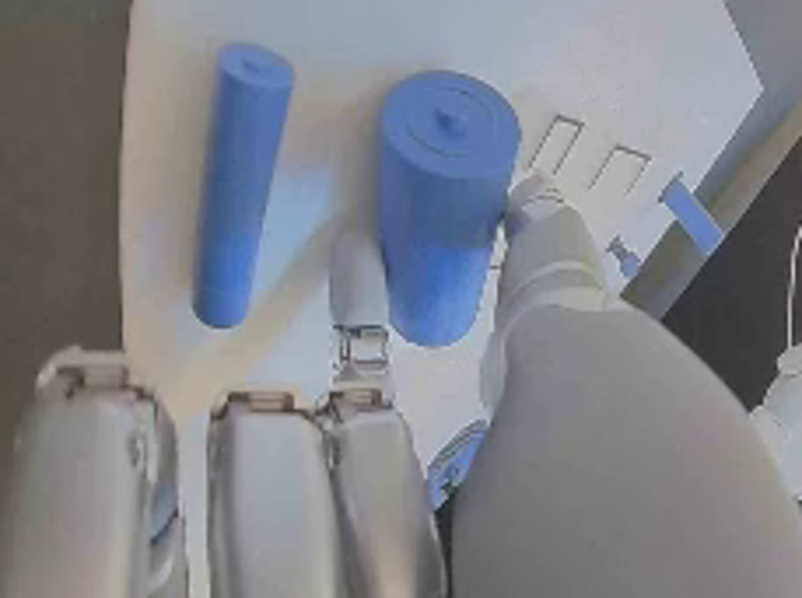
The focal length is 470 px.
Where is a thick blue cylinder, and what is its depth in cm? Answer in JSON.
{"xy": [250, 110], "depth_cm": 7.0}
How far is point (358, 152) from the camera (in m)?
0.111
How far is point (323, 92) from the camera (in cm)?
9.3
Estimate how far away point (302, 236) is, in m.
0.118
